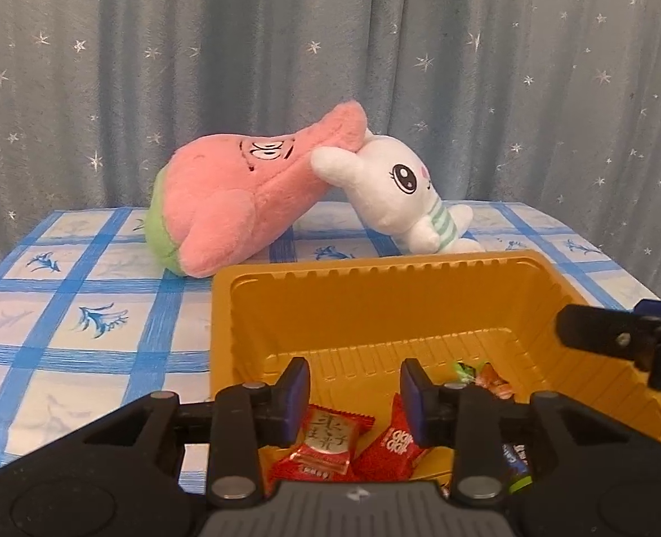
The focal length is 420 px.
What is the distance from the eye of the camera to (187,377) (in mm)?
289

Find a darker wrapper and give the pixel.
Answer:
(516, 463)

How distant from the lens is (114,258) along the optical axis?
1.399ft

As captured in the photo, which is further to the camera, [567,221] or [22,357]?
[567,221]

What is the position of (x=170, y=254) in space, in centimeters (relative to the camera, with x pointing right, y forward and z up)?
(-14.9, 37.1, 1.3)

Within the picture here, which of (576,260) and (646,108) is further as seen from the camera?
(646,108)

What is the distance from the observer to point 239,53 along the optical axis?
578 millimetres

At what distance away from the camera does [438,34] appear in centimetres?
53.4

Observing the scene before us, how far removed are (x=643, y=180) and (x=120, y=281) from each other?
106.4 centimetres

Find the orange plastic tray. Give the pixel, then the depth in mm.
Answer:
[369,269], 300 mm

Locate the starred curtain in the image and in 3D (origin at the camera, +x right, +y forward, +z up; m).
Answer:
[425,49], at (0.136, 0.548, 0.323)

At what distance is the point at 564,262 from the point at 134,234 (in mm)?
541

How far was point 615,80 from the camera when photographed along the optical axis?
22.88 inches

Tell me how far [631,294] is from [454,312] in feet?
0.90

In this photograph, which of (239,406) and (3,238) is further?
(3,238)

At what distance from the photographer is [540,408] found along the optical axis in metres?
0.08

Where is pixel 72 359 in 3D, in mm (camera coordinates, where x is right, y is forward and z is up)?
(-209, 287, -73)

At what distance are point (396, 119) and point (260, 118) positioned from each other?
20.4 cm

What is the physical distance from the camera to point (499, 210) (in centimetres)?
61.6

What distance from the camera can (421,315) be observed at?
32.3 cm
